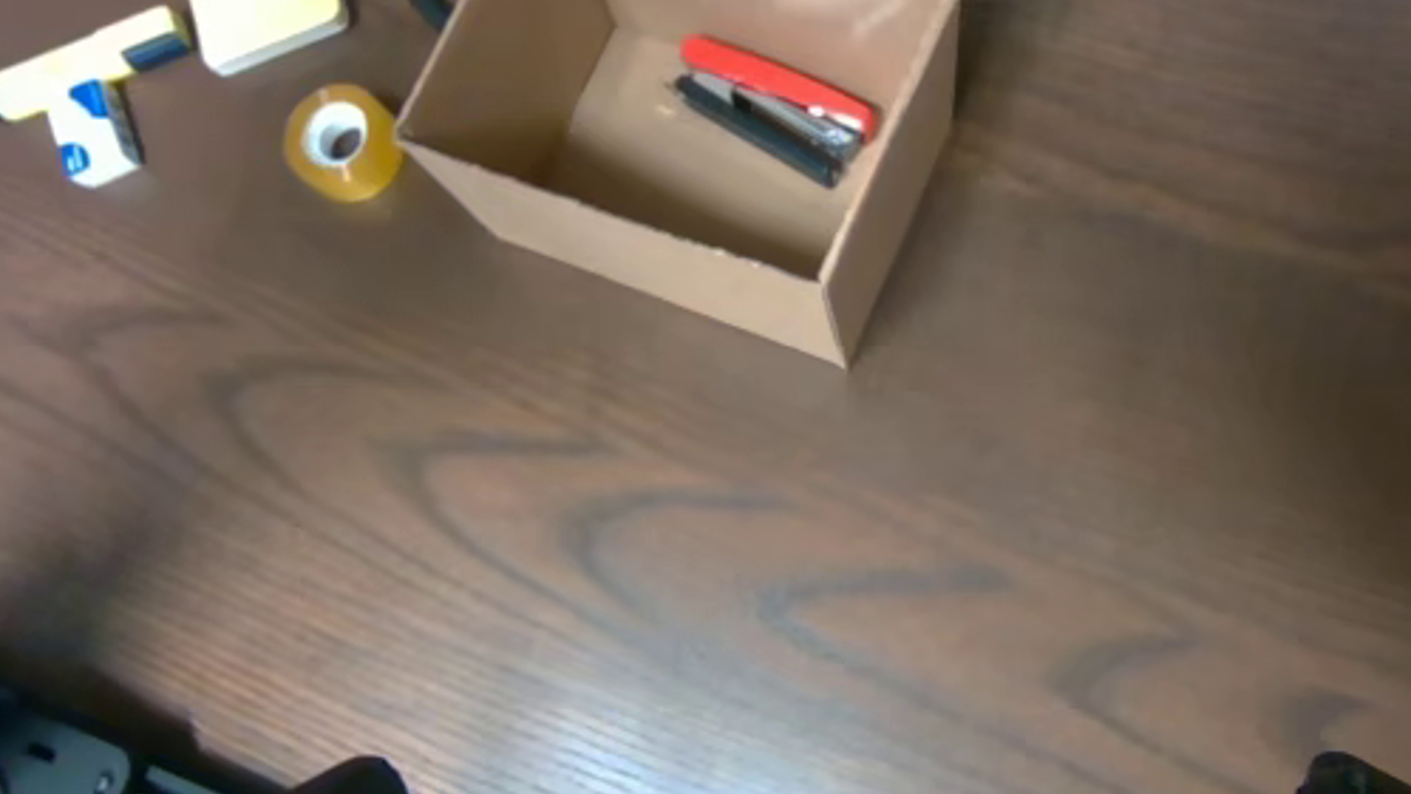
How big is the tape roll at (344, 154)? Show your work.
True size ~ 5.8 cm
Opposite edges: (301, 103), (383, 185)
Apparent size = sqrt((383 - 301)**2 + (185 - 103)**2) = 116 px
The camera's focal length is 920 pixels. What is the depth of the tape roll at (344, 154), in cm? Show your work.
Distance = focal length * true size / apparent size = 920 * 5.8 / 116 = 46.0 cm
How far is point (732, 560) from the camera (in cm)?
42.5
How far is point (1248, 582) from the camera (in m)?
0.401
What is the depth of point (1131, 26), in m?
0.451
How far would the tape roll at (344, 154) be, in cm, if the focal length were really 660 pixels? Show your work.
Distance = focal length * true size / apparent size = 660 * 5.8 / 116 = 33.0 cm
